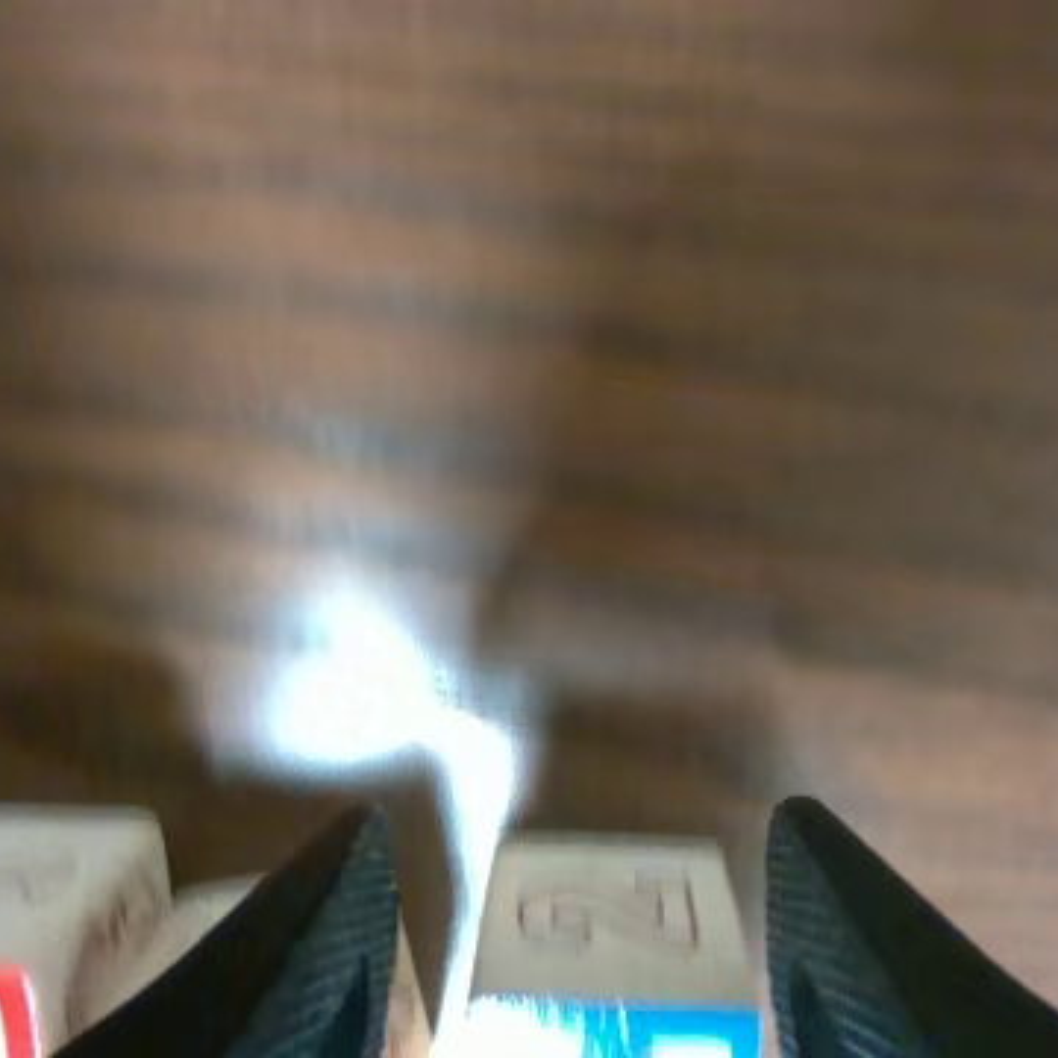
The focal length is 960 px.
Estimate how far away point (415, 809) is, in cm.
12.3
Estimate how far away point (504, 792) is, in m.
0.123
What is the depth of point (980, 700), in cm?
11.9
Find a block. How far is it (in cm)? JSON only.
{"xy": [612, 974], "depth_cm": 9.5}
